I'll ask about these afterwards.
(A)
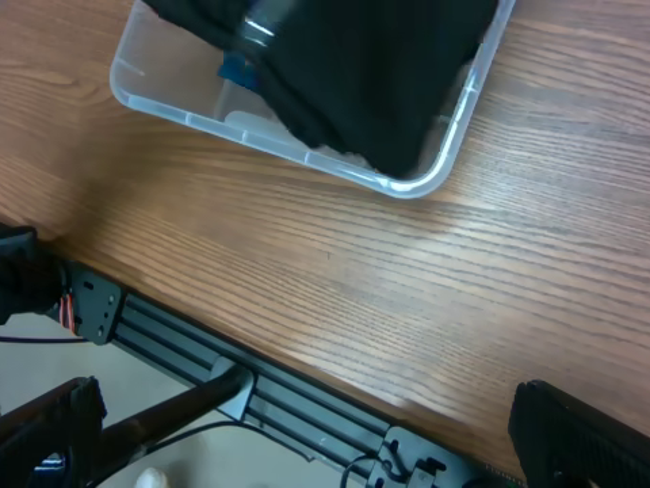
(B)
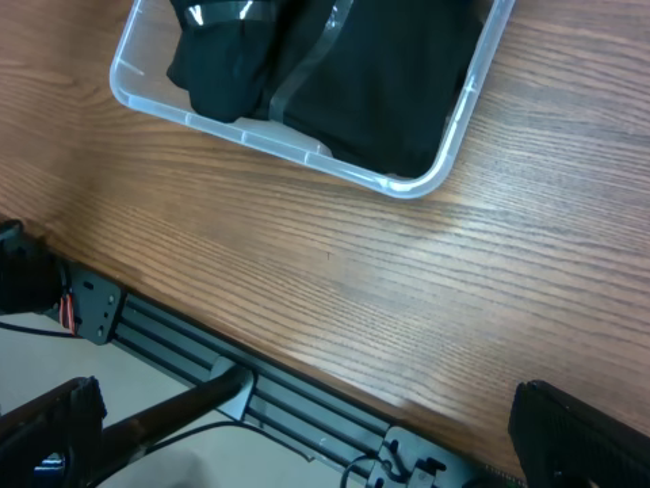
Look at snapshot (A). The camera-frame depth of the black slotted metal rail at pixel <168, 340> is 18 in.
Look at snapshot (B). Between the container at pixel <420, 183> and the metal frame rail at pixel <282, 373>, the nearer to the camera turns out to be the container.
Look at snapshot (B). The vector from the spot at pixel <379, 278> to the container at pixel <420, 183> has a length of 6 in.
